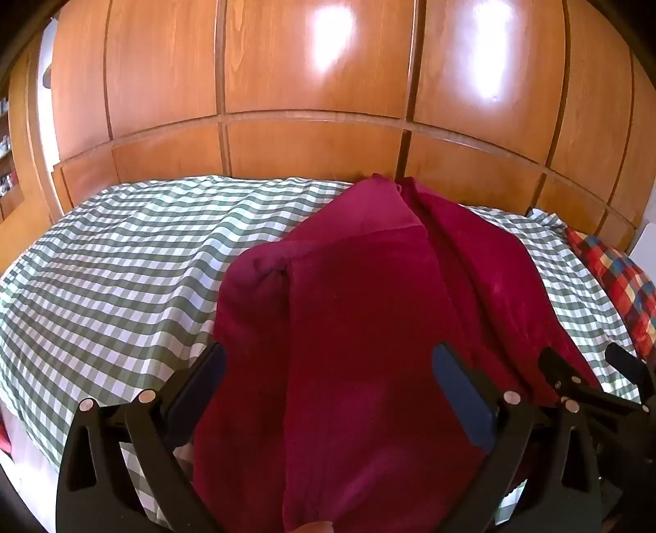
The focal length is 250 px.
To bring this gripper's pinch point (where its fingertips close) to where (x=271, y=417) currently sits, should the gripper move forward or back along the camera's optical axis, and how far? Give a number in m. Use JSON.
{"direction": "forward", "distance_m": 0.024}

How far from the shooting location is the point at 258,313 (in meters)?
0.22

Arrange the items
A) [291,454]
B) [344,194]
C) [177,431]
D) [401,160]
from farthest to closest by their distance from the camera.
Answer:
1. [401,160]
2. [344,194]
3. [291,454]
4. [177,431]

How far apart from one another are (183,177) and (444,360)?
58.1cm

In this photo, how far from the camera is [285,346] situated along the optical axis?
20.1 cm

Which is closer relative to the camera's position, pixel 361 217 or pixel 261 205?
pixel 361 217

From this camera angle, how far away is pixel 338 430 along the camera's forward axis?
139mm

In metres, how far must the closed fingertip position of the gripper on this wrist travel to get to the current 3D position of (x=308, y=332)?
0.07

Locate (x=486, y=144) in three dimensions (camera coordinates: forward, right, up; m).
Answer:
(0.402, 0.334, 0.276)

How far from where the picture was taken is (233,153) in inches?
17.30

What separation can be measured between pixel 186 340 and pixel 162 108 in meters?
0.48

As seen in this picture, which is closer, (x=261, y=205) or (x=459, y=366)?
(x=459, y=366)

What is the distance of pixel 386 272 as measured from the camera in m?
0.25

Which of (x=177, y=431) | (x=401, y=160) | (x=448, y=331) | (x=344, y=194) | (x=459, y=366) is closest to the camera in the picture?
(x=177, y=431)

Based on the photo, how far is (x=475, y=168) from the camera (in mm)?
441

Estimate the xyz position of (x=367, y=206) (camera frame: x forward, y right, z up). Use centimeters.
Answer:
(34.3, 5.6, 9.7)

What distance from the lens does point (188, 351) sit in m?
0.19

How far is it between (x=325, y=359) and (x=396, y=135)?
0.42 meters

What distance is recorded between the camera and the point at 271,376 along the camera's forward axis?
179 mm

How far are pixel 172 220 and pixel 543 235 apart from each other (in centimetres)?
73.6

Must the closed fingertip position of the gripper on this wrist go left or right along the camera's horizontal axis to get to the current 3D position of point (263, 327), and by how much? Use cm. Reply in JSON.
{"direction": "left", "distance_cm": 5.6}

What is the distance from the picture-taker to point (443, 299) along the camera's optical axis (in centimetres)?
23.3

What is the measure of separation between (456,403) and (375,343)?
0.379 feet

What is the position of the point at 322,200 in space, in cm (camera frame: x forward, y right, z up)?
(39.8, -0.8, 12.3)

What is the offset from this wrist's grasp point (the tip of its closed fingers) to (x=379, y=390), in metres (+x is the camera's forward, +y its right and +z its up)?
(0.033, 0.037, -0.046)

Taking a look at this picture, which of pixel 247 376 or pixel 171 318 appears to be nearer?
pixel 247 376

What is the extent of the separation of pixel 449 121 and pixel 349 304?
0.42 m
